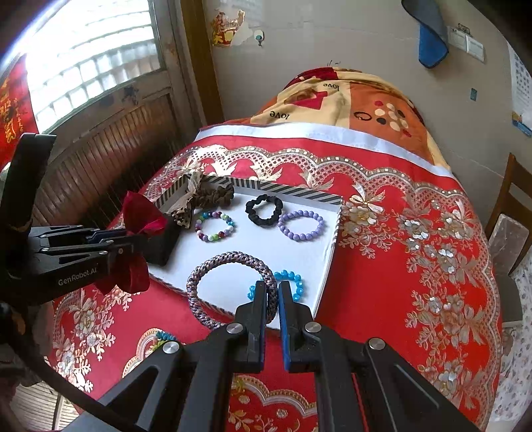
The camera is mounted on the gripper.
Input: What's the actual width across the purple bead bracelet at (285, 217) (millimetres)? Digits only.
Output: 71
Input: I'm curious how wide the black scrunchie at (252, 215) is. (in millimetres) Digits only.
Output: 61
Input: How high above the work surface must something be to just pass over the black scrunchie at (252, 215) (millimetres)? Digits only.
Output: 17
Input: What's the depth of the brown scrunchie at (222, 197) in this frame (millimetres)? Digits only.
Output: 360
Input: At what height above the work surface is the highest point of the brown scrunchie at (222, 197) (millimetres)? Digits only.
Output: 29
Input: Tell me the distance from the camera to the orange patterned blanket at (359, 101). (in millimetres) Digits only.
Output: 463
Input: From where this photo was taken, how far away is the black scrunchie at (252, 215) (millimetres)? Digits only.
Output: 335
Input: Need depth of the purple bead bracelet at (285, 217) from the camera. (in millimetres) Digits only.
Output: 329
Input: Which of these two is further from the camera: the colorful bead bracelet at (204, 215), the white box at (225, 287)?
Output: colorful bead bracelet
